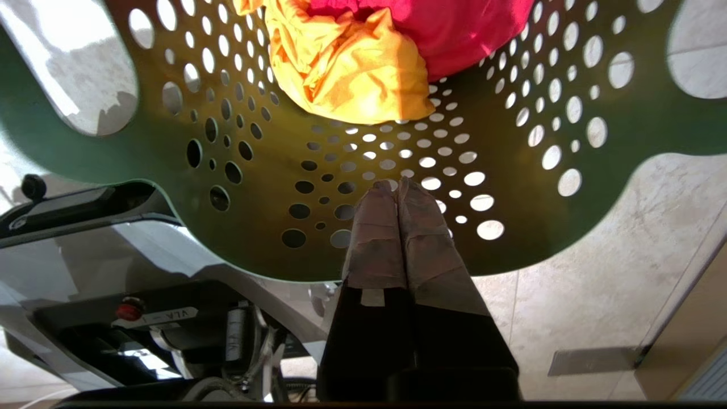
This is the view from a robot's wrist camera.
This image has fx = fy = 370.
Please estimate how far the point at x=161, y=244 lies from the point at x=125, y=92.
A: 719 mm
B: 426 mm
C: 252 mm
C
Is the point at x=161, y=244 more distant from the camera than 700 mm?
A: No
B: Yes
A
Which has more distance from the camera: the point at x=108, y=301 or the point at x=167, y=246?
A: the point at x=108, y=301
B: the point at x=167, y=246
A
